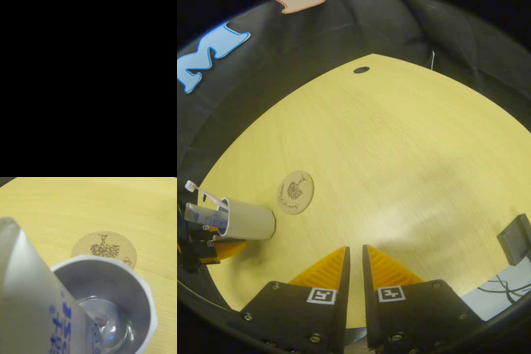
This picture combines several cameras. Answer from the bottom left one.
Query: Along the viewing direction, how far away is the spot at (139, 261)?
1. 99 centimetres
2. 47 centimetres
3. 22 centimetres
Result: 3. 22 centimetres
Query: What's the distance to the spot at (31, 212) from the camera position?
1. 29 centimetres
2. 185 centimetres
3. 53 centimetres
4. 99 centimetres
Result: 1. 29 centimetres
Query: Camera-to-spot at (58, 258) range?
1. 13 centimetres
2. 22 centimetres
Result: 2. 22 centimetres
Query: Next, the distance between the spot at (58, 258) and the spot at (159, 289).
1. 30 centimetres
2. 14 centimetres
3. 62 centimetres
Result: 2. 14 centimetres
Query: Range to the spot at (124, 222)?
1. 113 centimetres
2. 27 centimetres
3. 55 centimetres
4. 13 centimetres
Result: 2. 27 centimetres
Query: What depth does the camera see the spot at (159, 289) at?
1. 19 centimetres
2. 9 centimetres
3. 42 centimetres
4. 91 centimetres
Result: 1. 19 centimetres
